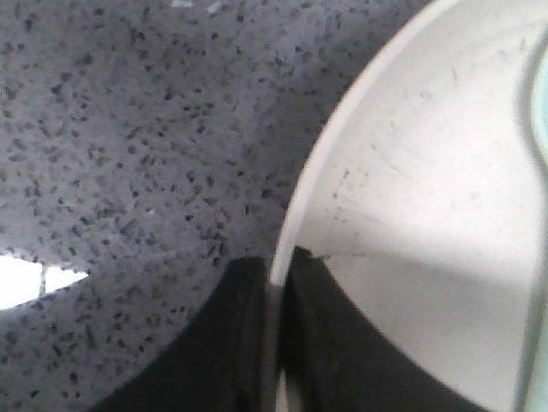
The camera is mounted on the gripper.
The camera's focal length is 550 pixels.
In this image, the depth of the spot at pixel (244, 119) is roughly 14 cm.
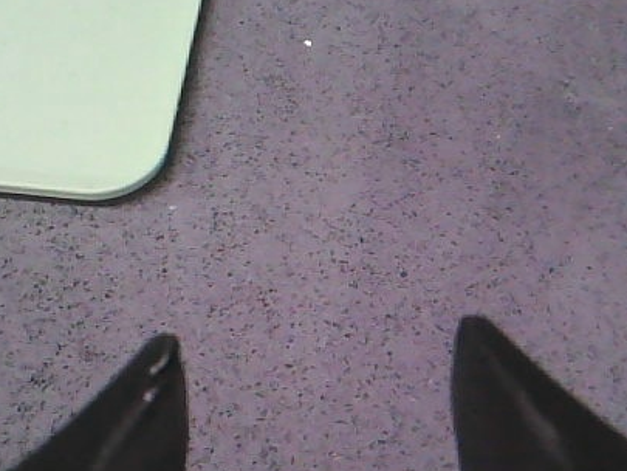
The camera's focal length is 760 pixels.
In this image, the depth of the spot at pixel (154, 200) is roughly 38 cm.
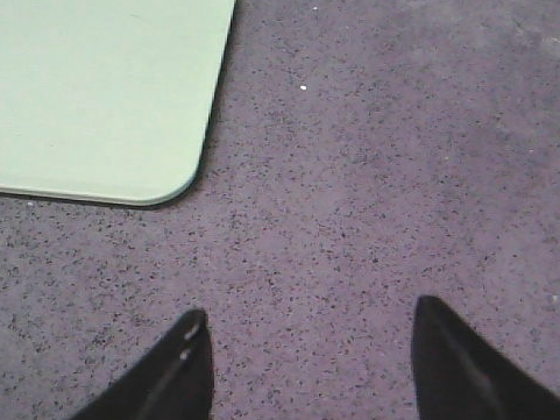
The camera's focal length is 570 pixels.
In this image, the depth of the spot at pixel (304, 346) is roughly 33 cm.
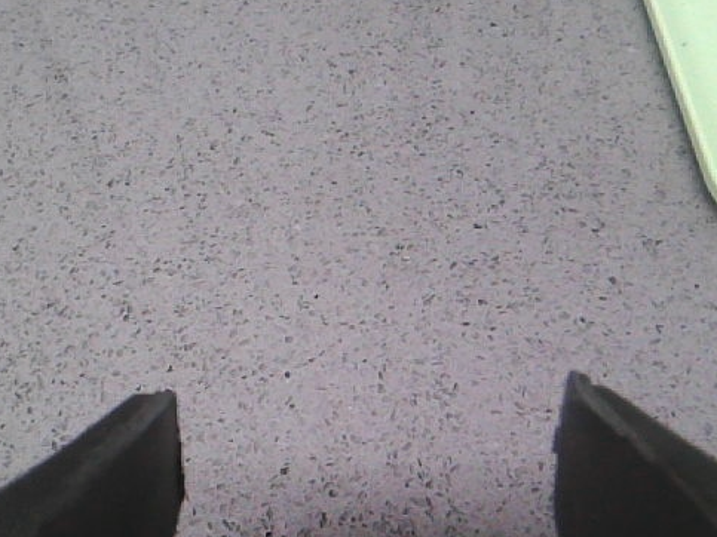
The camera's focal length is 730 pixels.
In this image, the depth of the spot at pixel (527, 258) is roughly 27 cm.
